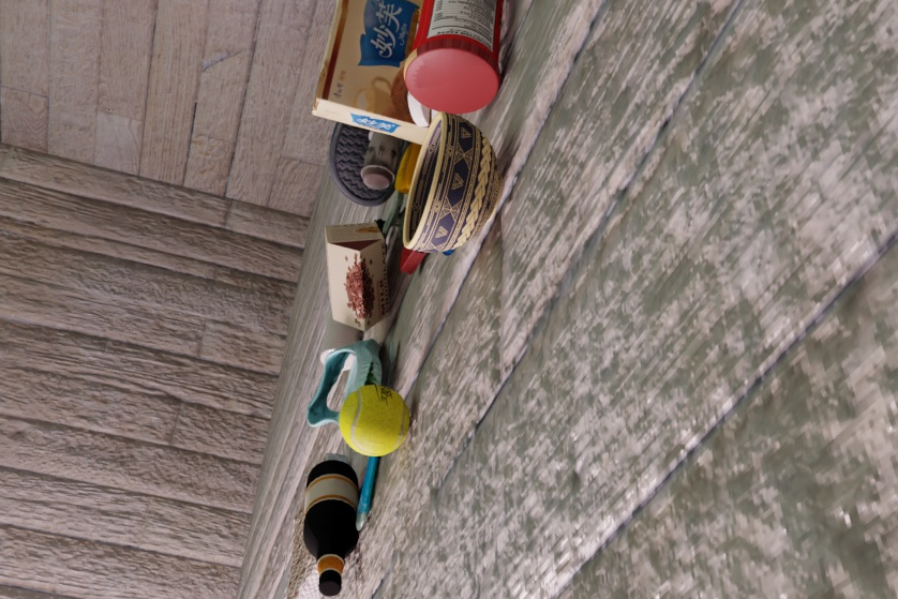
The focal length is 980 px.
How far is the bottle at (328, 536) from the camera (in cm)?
104.1
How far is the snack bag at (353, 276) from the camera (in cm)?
122.3
